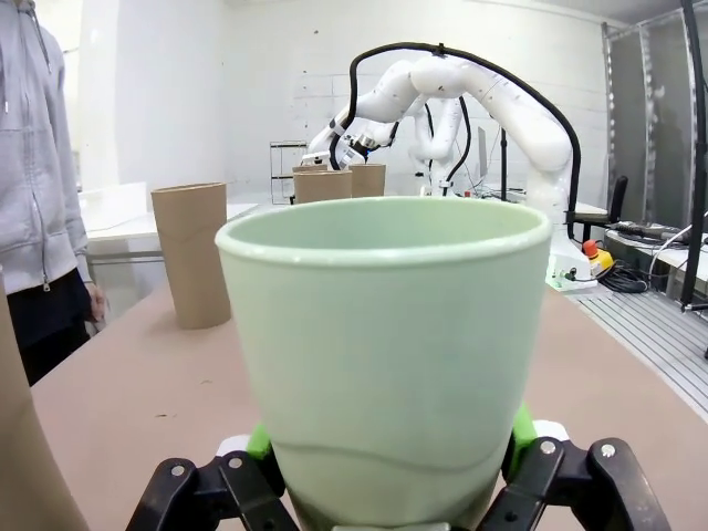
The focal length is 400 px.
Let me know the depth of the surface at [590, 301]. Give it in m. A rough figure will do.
approx. 0.84m
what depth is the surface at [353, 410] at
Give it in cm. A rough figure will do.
approx. 7cm
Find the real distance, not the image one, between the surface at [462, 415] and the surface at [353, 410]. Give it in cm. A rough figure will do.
approx. 2cm
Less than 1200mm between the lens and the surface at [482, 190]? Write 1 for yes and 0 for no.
0
